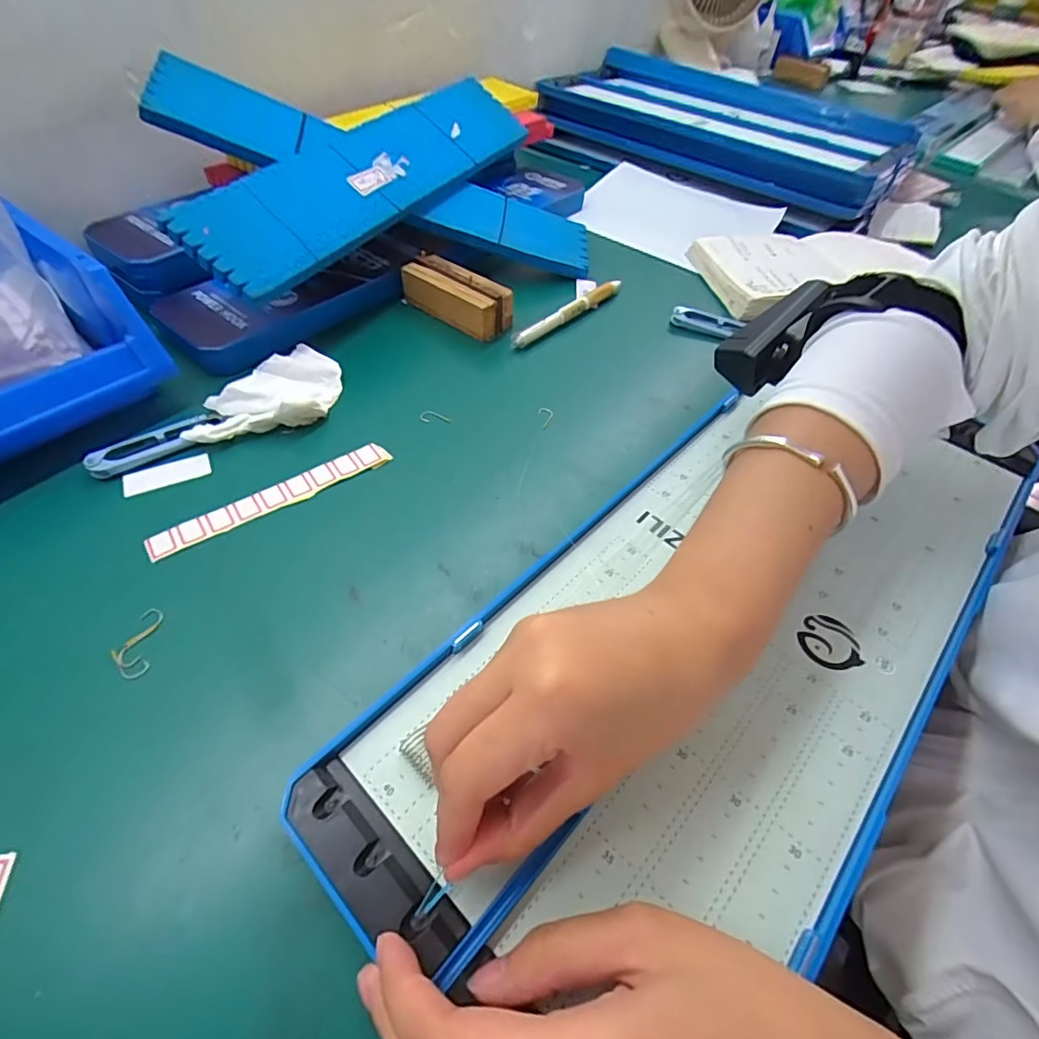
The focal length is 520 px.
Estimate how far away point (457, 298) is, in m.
0.404
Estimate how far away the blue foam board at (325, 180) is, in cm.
42.1
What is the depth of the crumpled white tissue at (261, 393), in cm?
34.6
